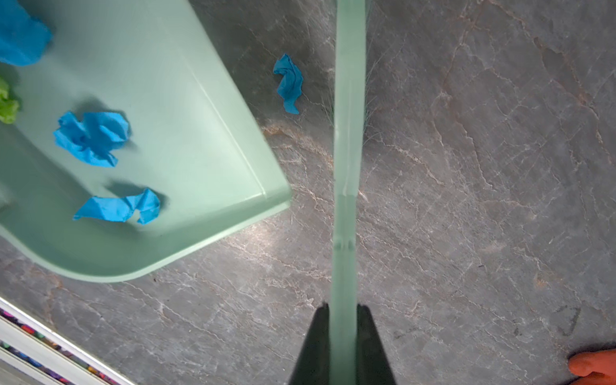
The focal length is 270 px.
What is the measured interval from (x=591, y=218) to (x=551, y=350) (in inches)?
6.73

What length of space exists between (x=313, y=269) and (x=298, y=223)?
4.9cm

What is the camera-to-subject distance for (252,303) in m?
0.278

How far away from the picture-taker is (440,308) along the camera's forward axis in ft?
0.925

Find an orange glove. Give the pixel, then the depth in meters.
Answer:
(615, 374), 0.301 meters

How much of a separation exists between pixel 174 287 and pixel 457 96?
29.6 cm

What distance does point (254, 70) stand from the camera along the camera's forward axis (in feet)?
0.646

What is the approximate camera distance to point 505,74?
0.631ft

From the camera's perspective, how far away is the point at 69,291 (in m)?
0.272

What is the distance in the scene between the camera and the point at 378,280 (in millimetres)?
268

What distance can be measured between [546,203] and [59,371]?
50.4cm

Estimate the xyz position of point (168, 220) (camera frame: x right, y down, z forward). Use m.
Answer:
(-0.096, 0.017, 0.204)

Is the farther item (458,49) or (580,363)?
(580,363)

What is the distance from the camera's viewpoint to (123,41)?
0.512 feet

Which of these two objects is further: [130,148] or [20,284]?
[20,284]

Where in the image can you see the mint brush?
(349, 105)

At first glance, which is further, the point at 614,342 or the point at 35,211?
the point at 614,342

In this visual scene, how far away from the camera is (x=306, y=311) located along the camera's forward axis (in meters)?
0.282

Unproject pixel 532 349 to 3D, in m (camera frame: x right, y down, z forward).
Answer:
(0.272, 0.177, 0.307)
